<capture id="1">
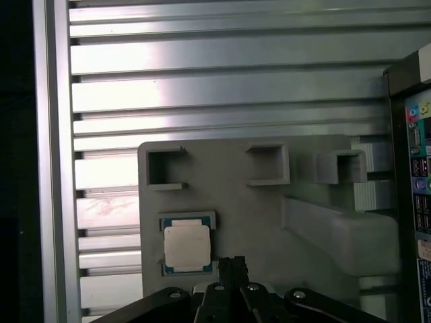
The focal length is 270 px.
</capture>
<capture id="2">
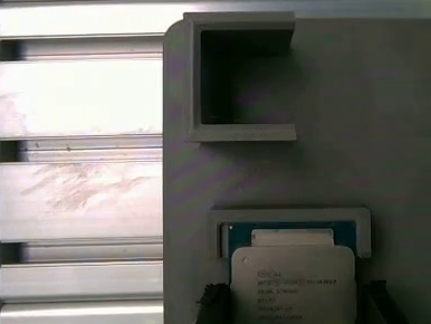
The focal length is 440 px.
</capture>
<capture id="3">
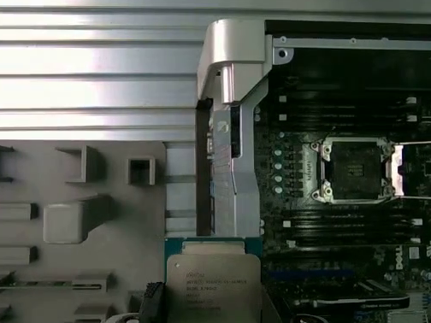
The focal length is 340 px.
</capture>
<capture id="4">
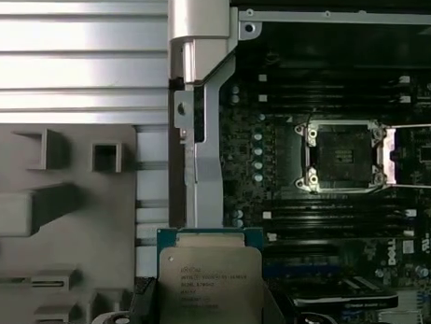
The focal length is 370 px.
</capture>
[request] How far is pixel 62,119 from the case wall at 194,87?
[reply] 200mm
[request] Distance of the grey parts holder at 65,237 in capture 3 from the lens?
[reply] 234mm
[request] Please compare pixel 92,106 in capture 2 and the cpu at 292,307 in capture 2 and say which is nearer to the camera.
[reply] the cpu at 292,307 in capture 2
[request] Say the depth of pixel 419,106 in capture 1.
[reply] 247mm
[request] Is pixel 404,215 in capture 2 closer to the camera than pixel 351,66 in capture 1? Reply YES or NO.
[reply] YES
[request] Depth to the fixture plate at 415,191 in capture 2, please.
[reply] 162mm
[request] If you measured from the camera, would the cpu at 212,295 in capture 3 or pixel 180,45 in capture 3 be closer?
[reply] the cpu at 212,295 in capture 3
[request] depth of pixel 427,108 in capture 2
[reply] 160mm
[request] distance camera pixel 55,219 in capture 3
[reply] 234mm
